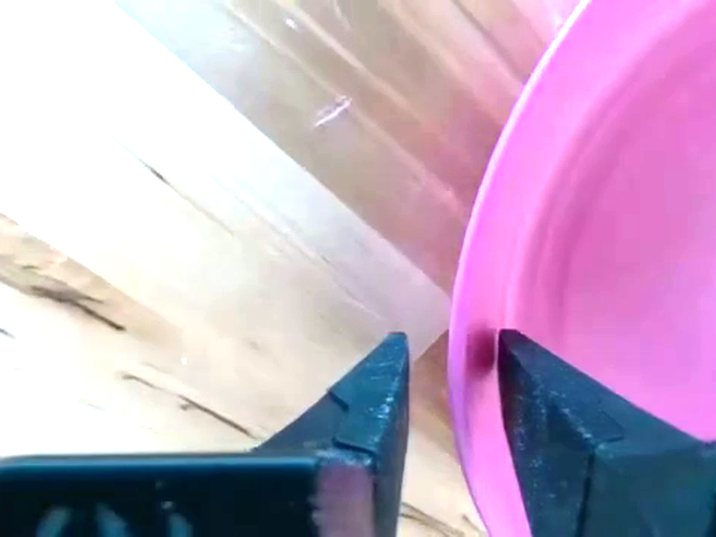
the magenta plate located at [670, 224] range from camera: 104 mm
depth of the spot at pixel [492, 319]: 101 mm
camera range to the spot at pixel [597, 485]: 58 mm
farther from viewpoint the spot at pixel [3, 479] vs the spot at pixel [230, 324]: the spot at pixel [230, 324]
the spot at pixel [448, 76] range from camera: 101 mm
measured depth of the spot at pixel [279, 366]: 117 mm
